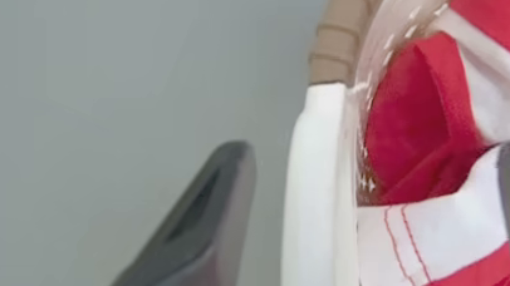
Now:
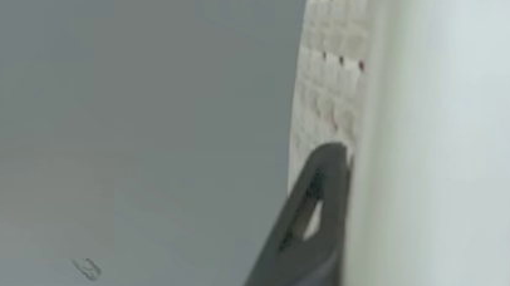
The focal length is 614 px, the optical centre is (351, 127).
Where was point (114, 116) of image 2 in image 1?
out of view
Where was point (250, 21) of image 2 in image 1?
hidden
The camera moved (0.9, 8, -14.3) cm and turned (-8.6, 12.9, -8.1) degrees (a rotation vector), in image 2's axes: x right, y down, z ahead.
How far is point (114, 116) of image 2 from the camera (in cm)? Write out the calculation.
In image 1: out of view, so can't triangulate
Estimated depth: about 38.2 cm
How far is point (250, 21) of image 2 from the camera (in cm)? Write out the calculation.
In image 1: hidden, so can't triangulate
Estimated depth: about 40.3 cm
